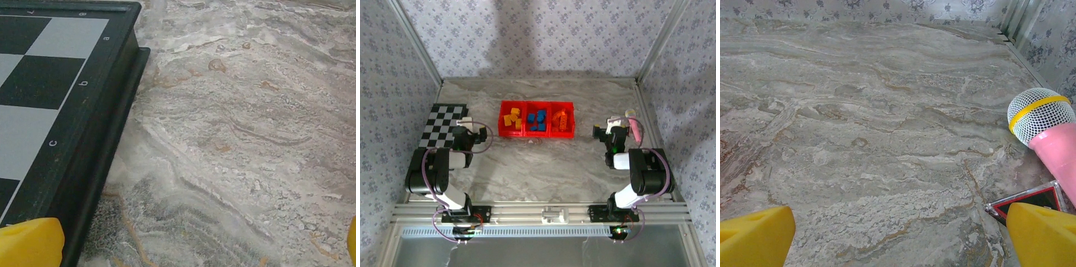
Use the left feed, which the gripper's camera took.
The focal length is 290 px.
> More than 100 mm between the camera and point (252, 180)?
yes
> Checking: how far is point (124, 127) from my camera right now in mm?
roughly 190 mm
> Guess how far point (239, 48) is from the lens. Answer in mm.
roughly 227 mm
